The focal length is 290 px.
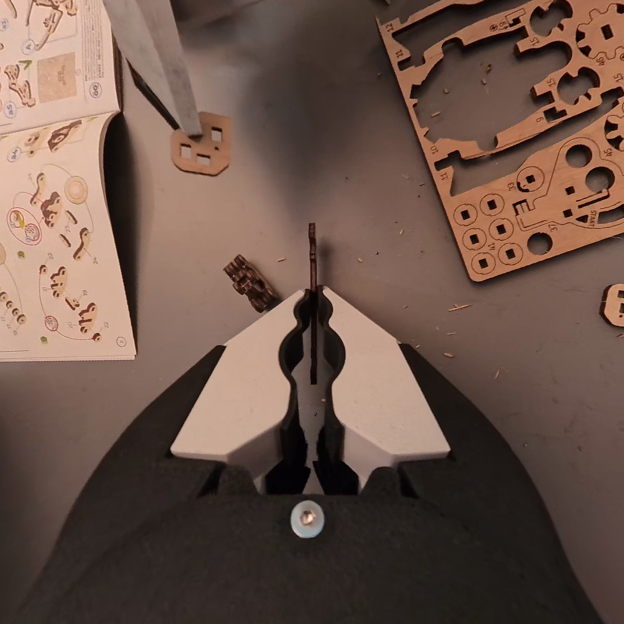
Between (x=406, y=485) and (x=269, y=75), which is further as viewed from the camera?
(x=269, y=75)

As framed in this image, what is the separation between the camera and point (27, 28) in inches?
7.44

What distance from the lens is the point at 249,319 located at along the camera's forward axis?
164 mm

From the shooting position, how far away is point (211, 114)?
0.099m

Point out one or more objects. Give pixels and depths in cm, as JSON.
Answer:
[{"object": "open illustrated instruction booklet", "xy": [41, 180], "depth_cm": 17.0}, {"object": "grey tabletop", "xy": [345, 120], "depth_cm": 15.2}, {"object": "thin dark wooden strip", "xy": [312, 262], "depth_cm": 14.7}, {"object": "tan laser-cut plywood sheet", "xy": [532, 139], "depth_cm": 13.4}, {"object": "small dark assembled wooden block", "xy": [249, 283], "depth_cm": 14.7}, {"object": "tan slotted plywood plate", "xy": [203, 146], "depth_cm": 10.0}]

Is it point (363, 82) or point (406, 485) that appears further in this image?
point (363, 82)

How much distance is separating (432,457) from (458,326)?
95 millimetres

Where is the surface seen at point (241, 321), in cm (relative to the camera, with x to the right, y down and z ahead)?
(-3.9, 0.5, 16.4)

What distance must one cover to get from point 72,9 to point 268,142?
0.153 meters

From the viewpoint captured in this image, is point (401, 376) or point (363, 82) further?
point (363, 82)

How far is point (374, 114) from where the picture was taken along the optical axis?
149 millimetres

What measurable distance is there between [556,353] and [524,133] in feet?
0.335

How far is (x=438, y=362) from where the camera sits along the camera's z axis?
0.143 m

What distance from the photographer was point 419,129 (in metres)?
0.139

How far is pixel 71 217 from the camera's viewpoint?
17.0cm

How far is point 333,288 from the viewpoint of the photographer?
6.07 inches

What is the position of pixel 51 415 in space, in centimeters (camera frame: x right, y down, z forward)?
(-16.9, 6.8, 19.1)

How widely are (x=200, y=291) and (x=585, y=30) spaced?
0.718 ft
